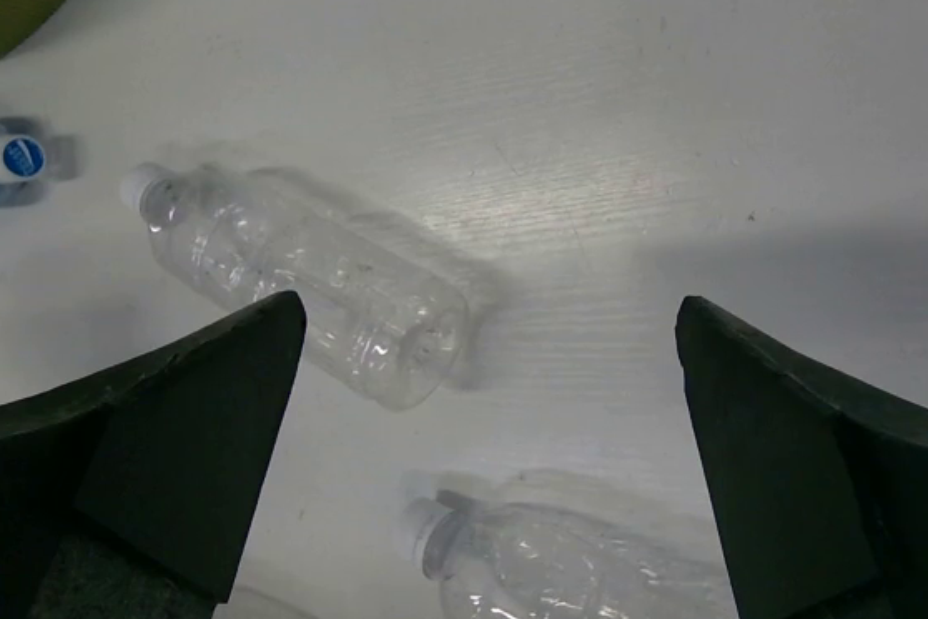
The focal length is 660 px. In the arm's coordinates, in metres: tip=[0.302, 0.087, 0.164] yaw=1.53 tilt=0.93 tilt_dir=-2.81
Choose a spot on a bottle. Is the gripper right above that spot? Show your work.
Bottle: pixel (388, 323)
Where the gripper would land: (648, 262)
Offset right in the image ≈ -0.119 m
Offset up in the image ≈ -0.032 m
Image right, in the arm's axes = (cos(yaw), sin(yaw)) = (cos(1.53), sin(1.53)) = (0.041, 0.999)
Image up, in the arm's axes = (-sin(yaw), cos(yaw)) = (-0.999, 0.041)
Move = offset right * image right + offset up * image up = -0.119 * (0.041, 0.999) + (-0.032) * (-0.999, 0.041) = (0.027, -0.120) m
Target = tip + move = (0.302, 0.087) + (0.027, -0.120) = (0.329, -0.033) m
Distance to move = sqrt(0.027^2 + (-0.120)^2) = 0.123 m
Lined up (within 0.02 m)? 0.123 >= 0.02, so no
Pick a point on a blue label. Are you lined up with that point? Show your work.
Blue label: pixel (22, 155)
Where the gripper would land: (648, 262)
Offset right in the image ≈ -0.407 m
Offset up in the image ≈ 0.058 m
Image right, in the arm's axes = (cos(yaw), sin(yaw)) = (cos(1.53), sin(1.53)) = (0.041, 0.999)
Image up, in the arm's axes = (-sin(yaw), cos(yaw)) = (-0.999, 0.041)
Move = offset right * image right + offset up * image up = -0.407 * (0.041, 0.999) + 0.058 * (-0.999, 0.041) = (-0.075, -0.404) m
Target = tip + move = (0.302, 0.087) + (-0.075, -0.404) = (0.227, -0.317) m
Distance to move = sqrt((-0.075)^2 + (-0.404)^2) = 0.411 m
Lined up (within 0.02 m)? 0.411 >= 0.02, so no
